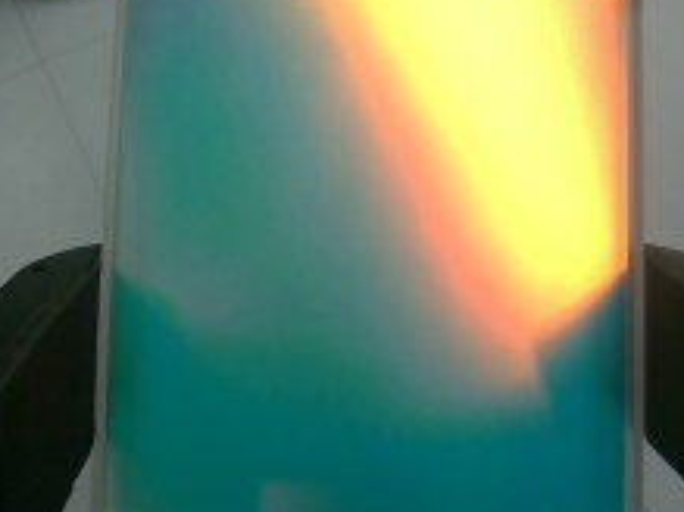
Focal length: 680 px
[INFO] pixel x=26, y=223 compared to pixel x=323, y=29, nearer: pixel x=323, y=29
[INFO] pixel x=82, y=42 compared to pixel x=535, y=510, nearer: pixel x=535, y=510
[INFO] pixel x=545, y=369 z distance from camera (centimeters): 8.0
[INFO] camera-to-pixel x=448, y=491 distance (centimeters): 7.9
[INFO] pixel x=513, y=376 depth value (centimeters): 8.0
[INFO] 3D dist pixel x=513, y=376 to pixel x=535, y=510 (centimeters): 1.6
